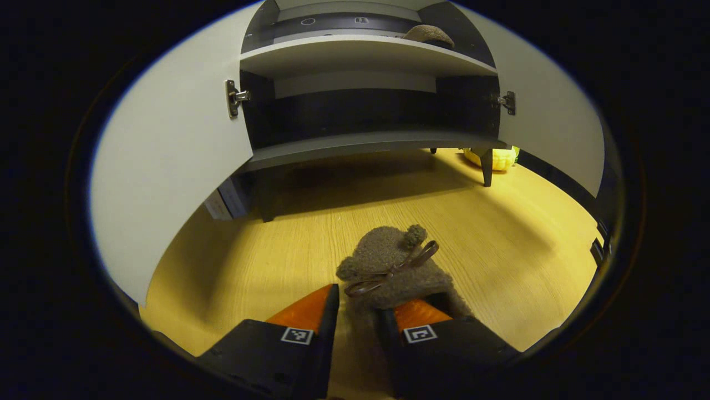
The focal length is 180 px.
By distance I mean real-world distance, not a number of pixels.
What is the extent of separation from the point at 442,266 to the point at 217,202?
0.43m

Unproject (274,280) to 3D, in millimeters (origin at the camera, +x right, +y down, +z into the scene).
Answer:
(-105, 116, 195)

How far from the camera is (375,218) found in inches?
11.31

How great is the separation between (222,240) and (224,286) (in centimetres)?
12.3

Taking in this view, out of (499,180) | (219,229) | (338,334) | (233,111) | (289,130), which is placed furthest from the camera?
(289,130)

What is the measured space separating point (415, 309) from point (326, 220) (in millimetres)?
228

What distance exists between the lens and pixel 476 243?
0.688 ft

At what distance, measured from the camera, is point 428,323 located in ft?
0.23

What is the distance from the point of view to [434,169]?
0.43 metres

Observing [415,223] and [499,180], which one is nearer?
[415,223]

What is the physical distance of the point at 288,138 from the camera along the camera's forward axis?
0.33 m

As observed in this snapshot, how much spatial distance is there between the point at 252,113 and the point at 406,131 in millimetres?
287

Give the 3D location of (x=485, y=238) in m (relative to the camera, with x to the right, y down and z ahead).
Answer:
(0.203, 0.063, 0.215)

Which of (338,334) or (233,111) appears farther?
(233,111)

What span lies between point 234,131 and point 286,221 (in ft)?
0.64

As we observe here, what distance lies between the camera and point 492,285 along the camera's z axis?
146 mm

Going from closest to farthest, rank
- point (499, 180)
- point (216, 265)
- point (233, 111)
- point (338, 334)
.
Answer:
point (338, 334) < point (233, 111) < point (216, 265) < point (499, 180)

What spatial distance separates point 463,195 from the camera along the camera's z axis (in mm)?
315

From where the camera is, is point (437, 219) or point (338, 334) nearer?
point (338, 334)

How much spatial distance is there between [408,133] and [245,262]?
0.37 m

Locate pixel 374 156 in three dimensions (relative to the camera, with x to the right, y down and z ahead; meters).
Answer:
(0.062, -0.163, 0.539)

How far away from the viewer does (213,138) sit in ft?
0.43

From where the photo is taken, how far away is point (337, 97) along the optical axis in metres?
0.42
